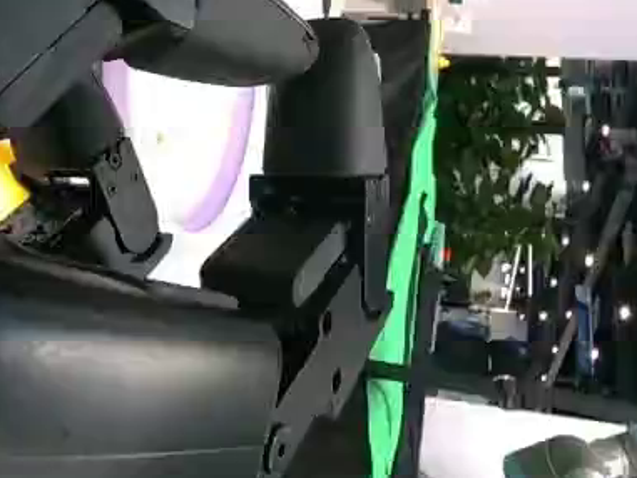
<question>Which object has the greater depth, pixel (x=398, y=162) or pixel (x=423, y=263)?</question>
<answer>Pixel (x=423, y=263).</answer>
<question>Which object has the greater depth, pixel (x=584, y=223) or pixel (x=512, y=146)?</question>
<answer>Pixel (x=584, y=223).</answer>
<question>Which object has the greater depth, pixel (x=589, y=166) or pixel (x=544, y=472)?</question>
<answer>Pixel (x=589, y=166).</answer>
